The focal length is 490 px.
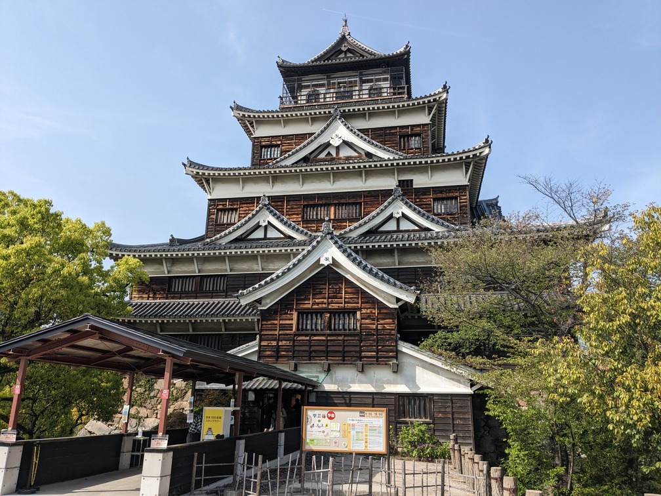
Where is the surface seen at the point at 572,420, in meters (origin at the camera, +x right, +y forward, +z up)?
(6.37, 12.81, -4.54)

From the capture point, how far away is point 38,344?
11.1 metres

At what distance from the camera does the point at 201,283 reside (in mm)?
26016

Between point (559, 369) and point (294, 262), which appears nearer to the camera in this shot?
point (559, 369)

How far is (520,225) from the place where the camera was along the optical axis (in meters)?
20.1

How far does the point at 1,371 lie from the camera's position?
48.9 ft

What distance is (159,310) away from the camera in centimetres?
2434

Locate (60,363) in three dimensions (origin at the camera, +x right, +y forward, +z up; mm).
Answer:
(-7019, 12672, -3011)

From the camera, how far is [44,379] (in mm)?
15398

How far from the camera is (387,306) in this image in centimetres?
1930

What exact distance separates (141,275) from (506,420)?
13894 millimetres

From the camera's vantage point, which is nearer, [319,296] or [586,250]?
[586,250]

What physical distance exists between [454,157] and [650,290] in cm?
1677

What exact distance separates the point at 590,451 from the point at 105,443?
13256 millimetres

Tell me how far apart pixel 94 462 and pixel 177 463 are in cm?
419

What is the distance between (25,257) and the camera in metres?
14.8

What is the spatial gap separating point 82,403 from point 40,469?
22.1ft

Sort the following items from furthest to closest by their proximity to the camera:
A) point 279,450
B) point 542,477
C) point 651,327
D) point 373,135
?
point 373,135, point 279,450, point 542,477, point 651,327

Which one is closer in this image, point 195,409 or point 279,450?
point 279,450

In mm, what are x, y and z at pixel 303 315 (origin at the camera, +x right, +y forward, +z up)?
(-1122, 20078, -2770)

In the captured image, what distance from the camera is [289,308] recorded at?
20.0 m

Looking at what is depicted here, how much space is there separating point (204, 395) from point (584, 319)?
14.9 meters

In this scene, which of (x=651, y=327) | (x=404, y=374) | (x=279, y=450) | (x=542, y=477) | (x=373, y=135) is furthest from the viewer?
(x=373, y=135)
